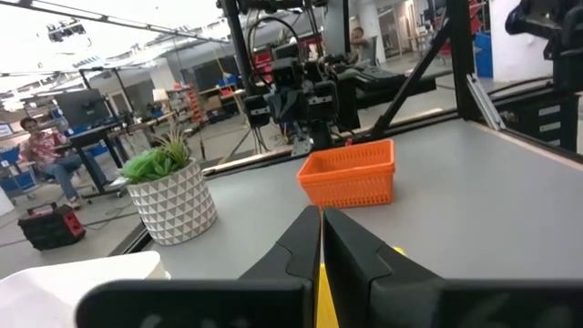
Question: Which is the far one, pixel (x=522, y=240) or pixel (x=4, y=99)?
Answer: Pixel (x=4, y=99).

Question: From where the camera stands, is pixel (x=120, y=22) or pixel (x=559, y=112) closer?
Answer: Pixel (x=559, y=112).

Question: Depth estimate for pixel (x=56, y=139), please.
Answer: 12.4 ft.

